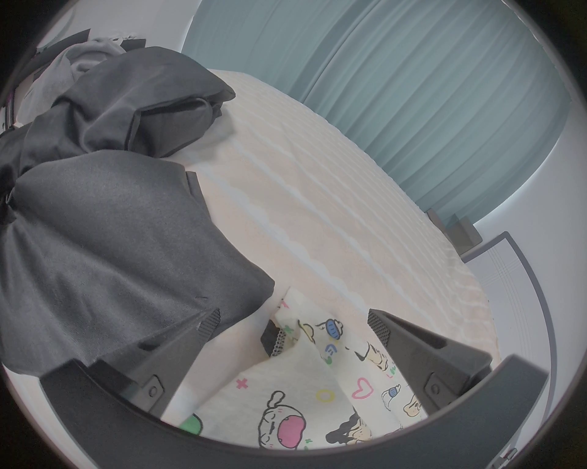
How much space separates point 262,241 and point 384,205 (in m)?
0.392

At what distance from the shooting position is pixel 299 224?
0.602 feet

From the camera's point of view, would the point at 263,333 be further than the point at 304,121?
No

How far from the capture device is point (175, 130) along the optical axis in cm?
10.2

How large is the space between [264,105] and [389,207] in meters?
0.495

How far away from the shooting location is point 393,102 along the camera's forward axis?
72.8 centimetres

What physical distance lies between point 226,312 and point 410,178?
4.480ft

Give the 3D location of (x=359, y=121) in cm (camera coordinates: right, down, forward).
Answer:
(45.7, -78.4, 89.9)

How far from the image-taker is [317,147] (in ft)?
1.247

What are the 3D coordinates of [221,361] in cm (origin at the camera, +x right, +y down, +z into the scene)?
(-4.6, 8.0, 7.9)

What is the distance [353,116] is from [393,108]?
28.2 centimetres

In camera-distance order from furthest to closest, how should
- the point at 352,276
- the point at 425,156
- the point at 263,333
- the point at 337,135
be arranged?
the point at 425,156 > the point at 337,135 > the point at 352,276 > the point at 263,333

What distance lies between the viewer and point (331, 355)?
0.109 meters

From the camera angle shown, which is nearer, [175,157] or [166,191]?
[166,191]

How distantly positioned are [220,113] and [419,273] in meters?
0.536

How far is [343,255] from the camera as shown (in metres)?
0.193

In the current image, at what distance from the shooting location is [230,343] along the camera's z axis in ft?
0.290

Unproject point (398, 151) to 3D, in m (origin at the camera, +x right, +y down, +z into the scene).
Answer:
(0.741, -0.589, 0.911)

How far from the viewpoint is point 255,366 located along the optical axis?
0.084 meters

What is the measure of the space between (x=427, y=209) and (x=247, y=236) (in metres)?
1.481

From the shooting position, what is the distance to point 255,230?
148 mm

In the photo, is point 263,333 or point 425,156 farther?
point 425,156

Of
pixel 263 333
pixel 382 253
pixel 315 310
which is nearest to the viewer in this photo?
pixel 263 333
